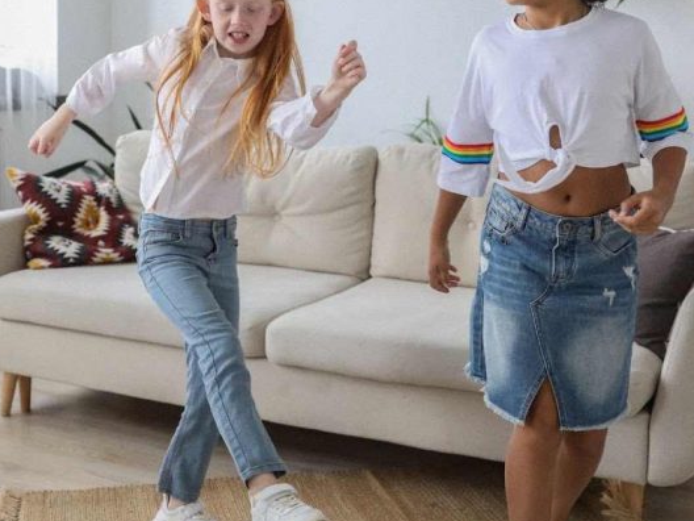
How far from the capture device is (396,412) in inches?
108

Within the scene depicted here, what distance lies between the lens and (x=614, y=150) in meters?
1.89

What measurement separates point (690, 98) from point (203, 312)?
2.54 m

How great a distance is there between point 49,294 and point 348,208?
87 centimetres

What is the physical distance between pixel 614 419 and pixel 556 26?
671 millimetres

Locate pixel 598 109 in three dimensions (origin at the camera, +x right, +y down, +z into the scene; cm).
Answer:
(39, -23, 186)

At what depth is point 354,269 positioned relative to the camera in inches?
132

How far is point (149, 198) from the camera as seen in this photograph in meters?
2.24

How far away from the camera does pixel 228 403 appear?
2122 mm

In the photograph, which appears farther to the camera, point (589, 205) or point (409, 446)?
point (409, 446)

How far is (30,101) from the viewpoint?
15.5 ft

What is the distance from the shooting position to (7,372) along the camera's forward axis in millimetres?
3246

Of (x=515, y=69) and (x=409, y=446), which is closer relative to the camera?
(x=515, y=69)

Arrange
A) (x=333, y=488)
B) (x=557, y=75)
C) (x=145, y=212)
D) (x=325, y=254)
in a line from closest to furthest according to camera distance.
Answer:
(x=557, y=75) < (x=145, y=212) < (x=333, y=488) < (x=325, y=254)

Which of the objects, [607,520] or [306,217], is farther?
[306,217]

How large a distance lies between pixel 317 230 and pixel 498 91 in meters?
1.48

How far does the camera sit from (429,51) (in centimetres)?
449

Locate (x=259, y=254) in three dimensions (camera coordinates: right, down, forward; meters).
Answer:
(-0.26, -0.02, 3.46)

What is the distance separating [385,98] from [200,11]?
244 cm

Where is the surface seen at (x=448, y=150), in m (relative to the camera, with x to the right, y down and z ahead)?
(0.18, -0.19, 2.08)

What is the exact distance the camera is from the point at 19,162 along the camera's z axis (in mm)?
4719

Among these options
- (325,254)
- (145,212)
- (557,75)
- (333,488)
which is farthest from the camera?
(325,254)

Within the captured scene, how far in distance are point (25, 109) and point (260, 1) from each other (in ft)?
9.30
